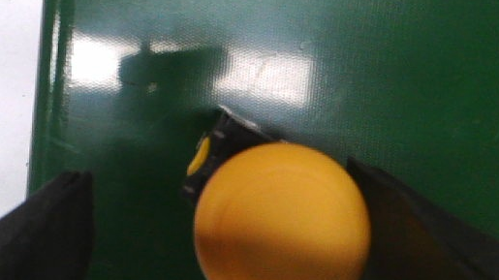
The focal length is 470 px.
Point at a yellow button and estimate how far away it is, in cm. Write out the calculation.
Pixel: (284, 229)
Edges: (194, 233), (369, 233)
Apparent size = 369 - 194 = 175 px
Actual size ≈ 4.0 cm
Distance = focal length · actual size / apparent size = 470 · 4.0 / 175 = 10.7 cm
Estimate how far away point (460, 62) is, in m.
0.178
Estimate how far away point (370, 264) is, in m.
0.109
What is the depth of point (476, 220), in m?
0.180
